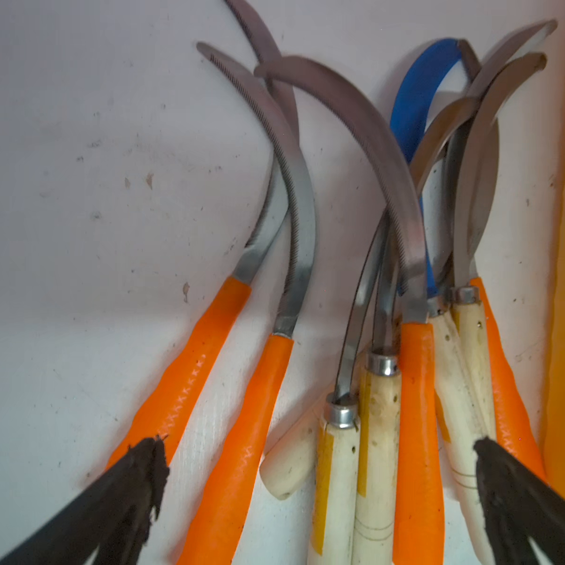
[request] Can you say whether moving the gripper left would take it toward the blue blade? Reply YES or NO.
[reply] NO.
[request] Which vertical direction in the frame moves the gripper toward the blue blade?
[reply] Up.
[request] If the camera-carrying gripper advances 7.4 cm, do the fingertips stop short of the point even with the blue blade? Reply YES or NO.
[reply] YES.
